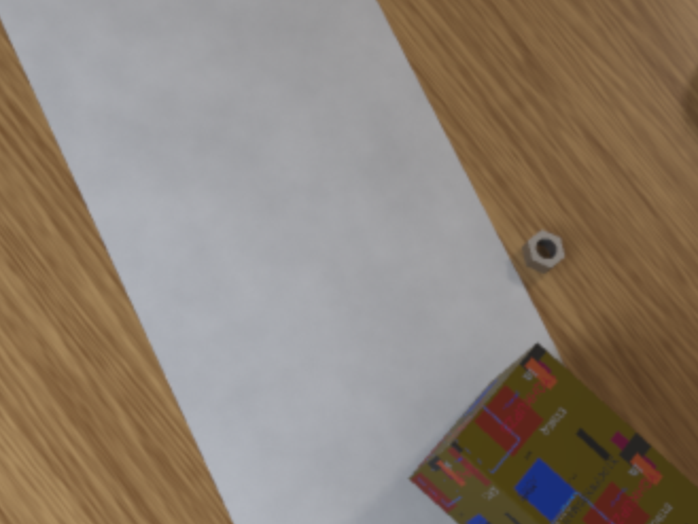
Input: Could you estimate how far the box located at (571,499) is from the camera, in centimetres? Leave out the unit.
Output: 70.7
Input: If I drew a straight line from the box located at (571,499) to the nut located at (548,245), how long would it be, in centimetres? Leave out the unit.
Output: 17.2
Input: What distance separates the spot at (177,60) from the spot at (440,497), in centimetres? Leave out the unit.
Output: 27.0
